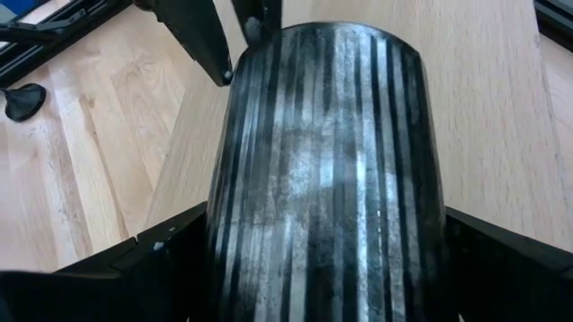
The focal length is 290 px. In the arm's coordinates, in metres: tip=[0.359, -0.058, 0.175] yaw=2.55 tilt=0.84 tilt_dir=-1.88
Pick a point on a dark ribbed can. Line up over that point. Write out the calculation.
Dark ribbed can: at (327, 253)
Where the gripper would land: (315, 212)
Gap right in the picture ~ 0.010 m
Gap up in the picture ~ -0.021 m
Picture right, in the arm's axes = (cos(yaw), sin(yaw)) = (cos(2.55), sin(2.55)) = (-0.830, 0.558)
Picture up, in the arm's axes = (-sin(yaw), cos(yaw)) = (-0.558, -0.830)
Move = gap right * picture right + gap up * picture up = 0.010 * (-0.830, 0.558) + (-0.021) * (-0.558, -0.830) = (0.003, 0.023) m
Goal = tip + move = (0.359, -0.058) + (0.003, 0.023) = (0.362, -0.035) m
Length of the move = sqrt(0.003**2 + 0.023**2) = 0.023 m
Lined up to begin with (within 0.02 m)? 0.023 >= 0.02, so no
